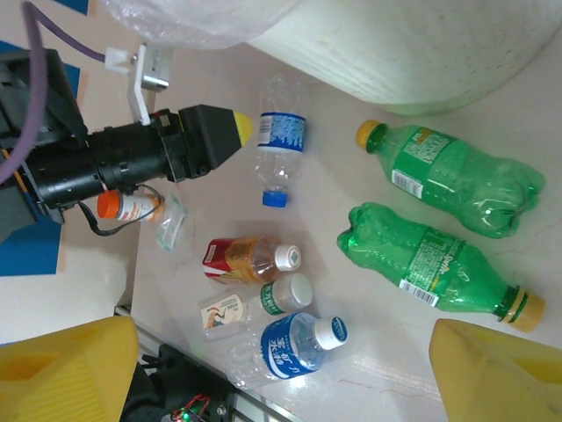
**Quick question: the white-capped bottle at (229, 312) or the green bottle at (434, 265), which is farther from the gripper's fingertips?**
the white-capped bottle

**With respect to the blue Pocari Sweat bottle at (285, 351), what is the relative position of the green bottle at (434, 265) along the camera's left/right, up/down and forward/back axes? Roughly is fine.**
11 cm to the right / 10 cm up / 8 cm back

